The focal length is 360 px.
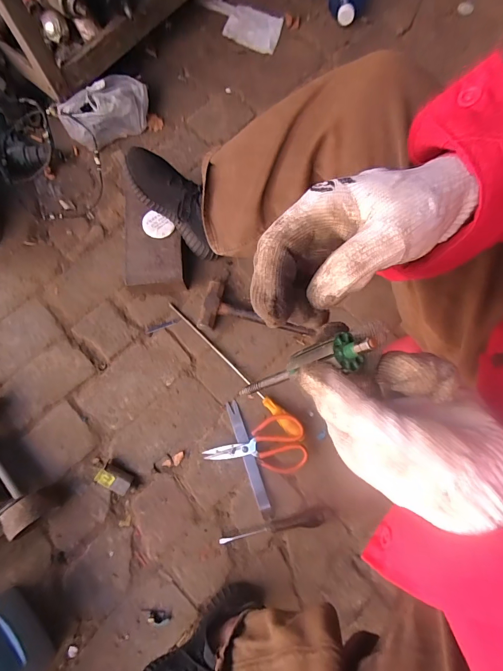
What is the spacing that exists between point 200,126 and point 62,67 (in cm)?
29.7

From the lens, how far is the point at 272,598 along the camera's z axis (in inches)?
25.44

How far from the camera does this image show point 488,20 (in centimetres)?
101.4

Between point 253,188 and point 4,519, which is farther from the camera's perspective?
point 4,519

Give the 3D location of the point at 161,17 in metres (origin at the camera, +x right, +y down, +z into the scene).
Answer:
(-0.201, -0.711, 0.795)

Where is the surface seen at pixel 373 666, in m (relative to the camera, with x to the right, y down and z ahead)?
(0.106, 0.286, 0.307)

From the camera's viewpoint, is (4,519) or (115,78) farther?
(115,78)

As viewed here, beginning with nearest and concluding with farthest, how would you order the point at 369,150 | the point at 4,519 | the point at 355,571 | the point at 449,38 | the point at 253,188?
the point at 369,150 → the point at 253,188 → the point at 4,519 → the point at 355,571 → the point at 449,38

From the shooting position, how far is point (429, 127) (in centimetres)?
24.5

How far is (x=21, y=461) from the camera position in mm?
692

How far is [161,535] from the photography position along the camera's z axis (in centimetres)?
66.8

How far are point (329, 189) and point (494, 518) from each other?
0.621 ft

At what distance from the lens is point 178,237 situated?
736 mm

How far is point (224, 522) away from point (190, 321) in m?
0.400

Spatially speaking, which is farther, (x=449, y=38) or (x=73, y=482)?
(x=449, y=38)

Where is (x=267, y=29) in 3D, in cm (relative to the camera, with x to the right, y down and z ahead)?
(4.1, -79.8, 92.6)

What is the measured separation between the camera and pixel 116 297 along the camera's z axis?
76.3 cm

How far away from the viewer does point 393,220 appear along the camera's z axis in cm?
19.8

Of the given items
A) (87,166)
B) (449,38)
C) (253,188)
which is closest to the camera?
(253,188)

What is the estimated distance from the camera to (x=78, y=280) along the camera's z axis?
754 millimetres

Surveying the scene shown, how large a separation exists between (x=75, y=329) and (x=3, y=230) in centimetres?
26.7

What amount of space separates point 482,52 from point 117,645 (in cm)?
166.4

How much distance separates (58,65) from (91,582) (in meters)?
0.997
